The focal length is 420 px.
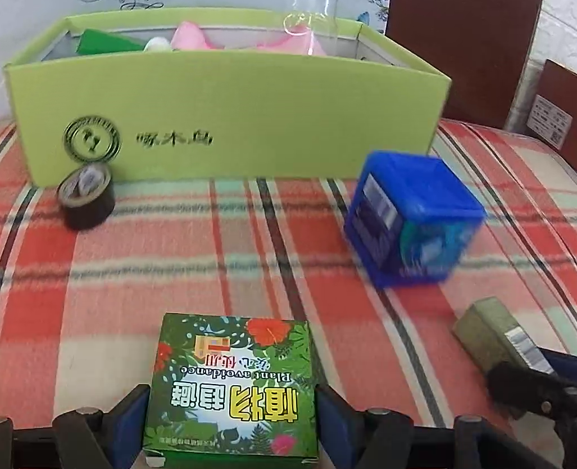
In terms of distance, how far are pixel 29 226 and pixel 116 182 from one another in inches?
2.52

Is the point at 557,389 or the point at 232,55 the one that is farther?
the point at 232,55

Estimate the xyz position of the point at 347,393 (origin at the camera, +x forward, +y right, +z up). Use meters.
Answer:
(0.169, 0.027, -0.067)

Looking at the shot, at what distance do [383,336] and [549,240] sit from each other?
0.21m

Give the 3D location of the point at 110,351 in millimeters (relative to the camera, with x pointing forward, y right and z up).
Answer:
(165, -77, -50)

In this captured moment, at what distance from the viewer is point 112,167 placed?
0.805ft

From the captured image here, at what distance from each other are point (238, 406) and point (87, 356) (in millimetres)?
80

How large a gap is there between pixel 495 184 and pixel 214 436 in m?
0.34

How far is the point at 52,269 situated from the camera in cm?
19.3

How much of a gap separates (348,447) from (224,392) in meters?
0.05

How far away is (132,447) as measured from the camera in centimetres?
10.4

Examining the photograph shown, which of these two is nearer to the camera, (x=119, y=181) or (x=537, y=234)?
(x=119, y=181)

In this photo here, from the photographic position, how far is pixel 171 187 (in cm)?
25.8

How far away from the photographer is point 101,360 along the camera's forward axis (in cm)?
16.0

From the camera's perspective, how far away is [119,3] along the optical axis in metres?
0.31

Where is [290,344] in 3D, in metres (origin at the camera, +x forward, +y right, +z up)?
(0.147, 0.001, -0.039)

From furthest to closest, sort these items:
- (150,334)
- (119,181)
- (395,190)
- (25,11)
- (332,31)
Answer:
(332,31) → (25,11) → (119,181) → (395,190) → (150,334)

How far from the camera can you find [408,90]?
0.26 meters

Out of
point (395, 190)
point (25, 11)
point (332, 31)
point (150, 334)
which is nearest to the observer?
point (150, 334)

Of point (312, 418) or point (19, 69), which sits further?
point (19, 69)

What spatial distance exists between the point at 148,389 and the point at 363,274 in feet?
0.45

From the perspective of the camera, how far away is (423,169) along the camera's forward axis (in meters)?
0.22

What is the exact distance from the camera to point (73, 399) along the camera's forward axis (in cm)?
14.4
